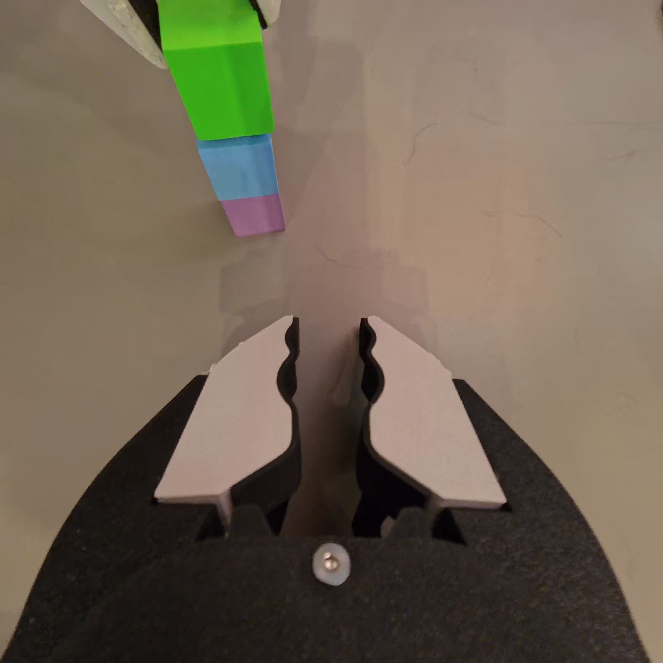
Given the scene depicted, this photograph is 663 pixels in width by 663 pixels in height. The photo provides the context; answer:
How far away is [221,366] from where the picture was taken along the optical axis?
0.10 meters

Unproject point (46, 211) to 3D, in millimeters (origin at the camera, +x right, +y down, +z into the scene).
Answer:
(-140, -59, 157)

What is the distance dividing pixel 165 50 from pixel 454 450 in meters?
0.12

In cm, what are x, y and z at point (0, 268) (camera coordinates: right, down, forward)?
(-15.6, -2.9, 14.9)

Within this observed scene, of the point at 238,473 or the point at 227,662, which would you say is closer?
the point at 227,662

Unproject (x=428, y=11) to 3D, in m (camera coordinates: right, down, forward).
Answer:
(0.058, -0.190, 0.199)

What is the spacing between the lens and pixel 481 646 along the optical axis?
4.0 centimetres

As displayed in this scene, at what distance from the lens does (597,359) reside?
5.88 inches

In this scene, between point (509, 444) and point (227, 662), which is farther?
point (509, 444)

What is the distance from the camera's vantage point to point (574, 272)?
0.16 m

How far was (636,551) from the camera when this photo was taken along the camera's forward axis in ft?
0.42

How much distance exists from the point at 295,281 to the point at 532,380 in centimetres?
12.0

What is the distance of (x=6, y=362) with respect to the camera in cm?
13.8

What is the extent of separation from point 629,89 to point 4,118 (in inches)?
13.50

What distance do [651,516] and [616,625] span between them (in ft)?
0.44

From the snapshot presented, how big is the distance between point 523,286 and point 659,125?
0.13m

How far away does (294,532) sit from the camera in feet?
0.41

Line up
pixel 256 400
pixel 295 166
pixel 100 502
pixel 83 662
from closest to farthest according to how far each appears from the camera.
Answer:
1. pixel 83 662
2. pixel 100 502
3. pixel 256 400
4. pixel 295 166

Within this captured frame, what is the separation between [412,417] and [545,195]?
16.0 cm

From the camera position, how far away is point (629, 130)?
0.599 ft

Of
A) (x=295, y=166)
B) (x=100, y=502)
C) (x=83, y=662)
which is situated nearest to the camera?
(x=83, y=662)

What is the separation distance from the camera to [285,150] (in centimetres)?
17.2

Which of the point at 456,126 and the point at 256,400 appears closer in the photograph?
the point at 256,400
